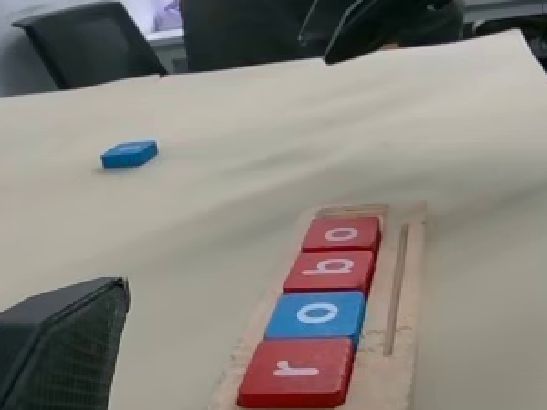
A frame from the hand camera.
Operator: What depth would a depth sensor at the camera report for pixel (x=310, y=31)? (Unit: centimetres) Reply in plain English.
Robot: 42.9 centimetres.
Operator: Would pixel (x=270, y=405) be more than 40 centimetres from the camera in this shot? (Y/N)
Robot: N
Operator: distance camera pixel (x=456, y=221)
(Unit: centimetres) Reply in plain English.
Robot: The depth is 32.7 centimetres.
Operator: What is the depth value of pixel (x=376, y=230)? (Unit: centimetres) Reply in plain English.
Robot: That's 30.2 centimetres.
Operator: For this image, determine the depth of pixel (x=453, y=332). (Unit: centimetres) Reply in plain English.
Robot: Maybe 24.0 centimetres.
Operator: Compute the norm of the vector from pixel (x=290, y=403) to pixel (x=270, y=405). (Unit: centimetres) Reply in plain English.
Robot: My estimate is 0.6 centimetres.
